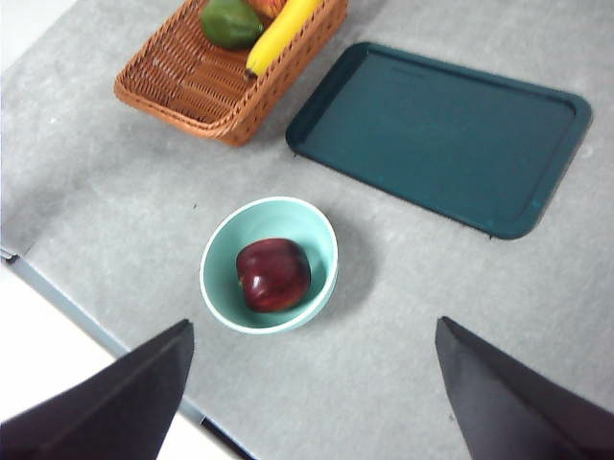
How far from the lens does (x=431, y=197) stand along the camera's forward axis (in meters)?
0.397

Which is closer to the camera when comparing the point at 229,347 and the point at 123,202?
the point at 229,347

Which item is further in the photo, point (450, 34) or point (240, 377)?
point (450, 34)

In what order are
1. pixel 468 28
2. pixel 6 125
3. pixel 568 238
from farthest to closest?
pixel 6 125
pixel 468 28
pixel 568 238

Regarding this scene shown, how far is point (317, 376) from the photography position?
1.170ft

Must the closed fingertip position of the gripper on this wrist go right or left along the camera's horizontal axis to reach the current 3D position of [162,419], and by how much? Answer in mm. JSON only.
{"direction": "left", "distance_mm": 37}

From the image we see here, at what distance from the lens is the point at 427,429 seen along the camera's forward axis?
0.318m

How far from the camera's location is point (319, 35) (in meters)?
0.504

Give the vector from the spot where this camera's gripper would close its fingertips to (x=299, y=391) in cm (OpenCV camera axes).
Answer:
(-1.3, 10.4, 23.1)

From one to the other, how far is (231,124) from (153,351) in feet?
1.156

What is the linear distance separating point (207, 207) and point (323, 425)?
0.251 metres

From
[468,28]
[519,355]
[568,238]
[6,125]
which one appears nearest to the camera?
[519,355]

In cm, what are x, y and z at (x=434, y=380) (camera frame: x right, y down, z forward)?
(9.1, 11.6, 33.2)

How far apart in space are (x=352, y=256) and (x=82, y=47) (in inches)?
22.45

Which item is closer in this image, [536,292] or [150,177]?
[536,292]

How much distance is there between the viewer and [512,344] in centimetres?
32.8

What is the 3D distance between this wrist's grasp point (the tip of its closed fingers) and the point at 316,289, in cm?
25.5

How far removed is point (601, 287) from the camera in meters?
0.330

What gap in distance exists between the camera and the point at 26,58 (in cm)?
70.4

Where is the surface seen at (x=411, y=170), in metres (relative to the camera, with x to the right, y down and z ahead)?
(0.093, -0.057, 0.417)

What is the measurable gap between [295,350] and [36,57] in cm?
66.0

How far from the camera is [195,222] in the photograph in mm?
462

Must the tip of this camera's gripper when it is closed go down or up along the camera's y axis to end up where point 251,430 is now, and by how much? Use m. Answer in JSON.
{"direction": "down", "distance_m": 0.133}

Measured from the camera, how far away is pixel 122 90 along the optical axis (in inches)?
19.52

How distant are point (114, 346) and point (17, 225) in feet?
0.766

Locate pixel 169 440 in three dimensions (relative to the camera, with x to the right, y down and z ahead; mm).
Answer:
(-122, 178, 364)

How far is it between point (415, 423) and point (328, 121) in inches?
12.13
